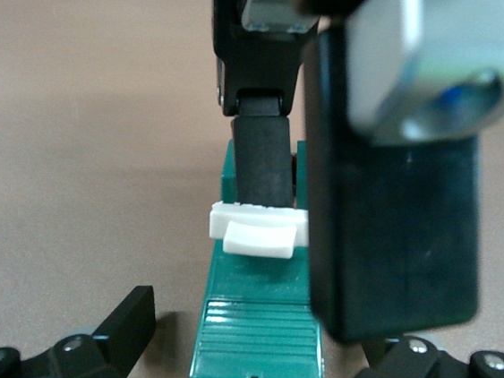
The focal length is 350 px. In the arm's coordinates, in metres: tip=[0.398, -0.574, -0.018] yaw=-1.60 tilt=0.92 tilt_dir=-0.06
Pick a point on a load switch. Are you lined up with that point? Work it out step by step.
Load switch: pixel (258, 315)
Going straight down, the gripper lands at: (256, 307)
Error right in the picture ≈ 0.002 m
Error up in the picture ≈ -0.023 m
Picture right, in the arm's axes = (cos(yaw), sin(yaw)) = (cos(-1.60), sin(-1.60)) = (-0.029, -1.000)
Picture up, in the arm's axes = (-sin(yaw), cos(yaw)) = (1.000, -0.029)
Move = error right · picture right + error up · picture up = 0.002 · (-0.029, -1.000) + (-0.023) · (1.000, -0.029) = (-0.023, -0.001) m
Goal = tip + move = (0.398, -0.574) + (-0.023, -0.001) = (0.375, -0.575) m
Length of the move = √((-0.023)² + (-0.001)²) = 0.023 m
Lined up (within 0.02 m)? 0.023 ≥ 0.02, so no
